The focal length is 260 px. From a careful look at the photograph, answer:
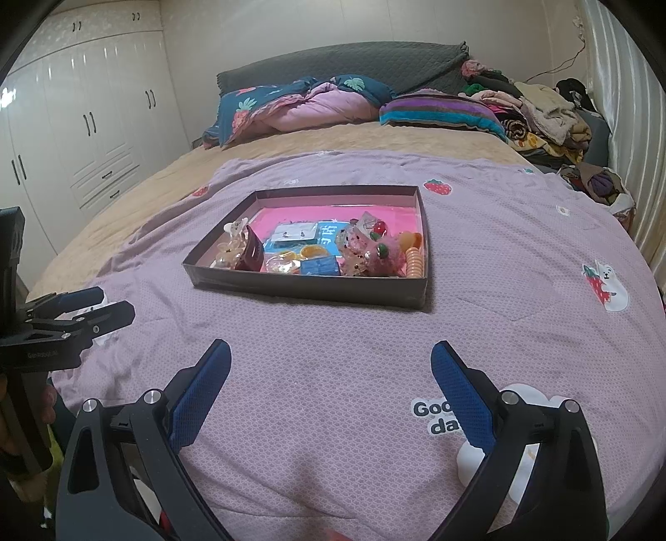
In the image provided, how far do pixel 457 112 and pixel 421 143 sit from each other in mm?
430

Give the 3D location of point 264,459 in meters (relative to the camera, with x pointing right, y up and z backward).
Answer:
(-0.050, -0.140, -0.150)

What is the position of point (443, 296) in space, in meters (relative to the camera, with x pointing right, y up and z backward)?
(0.119, -0.024, -0.250)

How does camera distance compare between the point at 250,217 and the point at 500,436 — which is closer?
the point at 500,436

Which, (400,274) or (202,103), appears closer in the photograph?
(400,274)

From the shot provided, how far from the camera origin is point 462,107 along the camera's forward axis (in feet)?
2.931

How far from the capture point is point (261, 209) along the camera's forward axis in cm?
47.4

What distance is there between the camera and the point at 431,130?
93.4cm

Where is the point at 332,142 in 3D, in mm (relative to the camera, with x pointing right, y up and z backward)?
(6, 485, -860)

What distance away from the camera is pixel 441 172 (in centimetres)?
50.5

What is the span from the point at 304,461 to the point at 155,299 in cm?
29.2

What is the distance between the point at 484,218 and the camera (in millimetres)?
344

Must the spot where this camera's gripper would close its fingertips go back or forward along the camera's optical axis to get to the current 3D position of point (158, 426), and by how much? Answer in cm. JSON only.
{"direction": "back", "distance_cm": 7.8}

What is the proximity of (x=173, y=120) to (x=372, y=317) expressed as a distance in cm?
307.2

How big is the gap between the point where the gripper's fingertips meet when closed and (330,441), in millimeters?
93

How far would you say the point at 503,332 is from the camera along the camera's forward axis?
0.655ft

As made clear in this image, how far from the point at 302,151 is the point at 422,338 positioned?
796 millimetres

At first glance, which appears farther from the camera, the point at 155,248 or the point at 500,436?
the point at 155,248

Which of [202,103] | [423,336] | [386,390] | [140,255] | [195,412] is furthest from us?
[202,103]

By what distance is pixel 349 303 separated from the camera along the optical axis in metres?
0.261

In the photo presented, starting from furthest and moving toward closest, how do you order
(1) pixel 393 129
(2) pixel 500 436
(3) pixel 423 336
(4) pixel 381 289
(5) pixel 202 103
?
(5) pixel 202 103 → (1) pixel 393 129 → (4) pixel 381 289 → (3) pixel 423 336 → (2) pixel 500 436

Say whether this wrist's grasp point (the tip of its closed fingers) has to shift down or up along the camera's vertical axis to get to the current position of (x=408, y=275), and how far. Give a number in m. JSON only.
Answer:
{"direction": "up", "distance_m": 0.035}

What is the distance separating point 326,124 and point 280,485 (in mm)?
1416

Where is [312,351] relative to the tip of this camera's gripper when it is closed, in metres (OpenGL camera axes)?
(-0.018, -0.035, -0.095)

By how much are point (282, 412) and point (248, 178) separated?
583 mm

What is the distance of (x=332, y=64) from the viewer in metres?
1.513

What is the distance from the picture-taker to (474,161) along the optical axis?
570 millimetres
